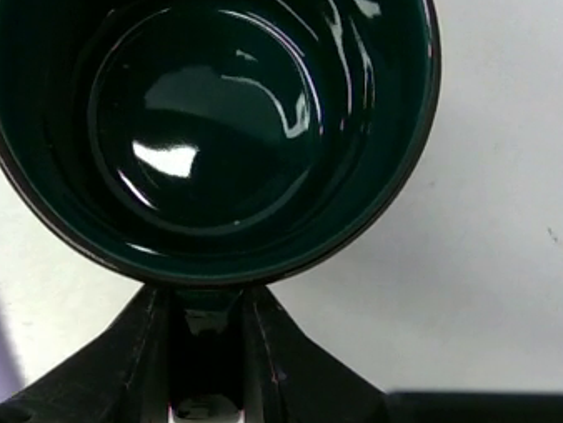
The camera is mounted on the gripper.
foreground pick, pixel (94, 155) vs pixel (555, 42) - pixel (94, 155)
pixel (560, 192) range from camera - 0.29 m
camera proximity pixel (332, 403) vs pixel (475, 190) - pixel (332, 403)
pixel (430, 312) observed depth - 0.29 m
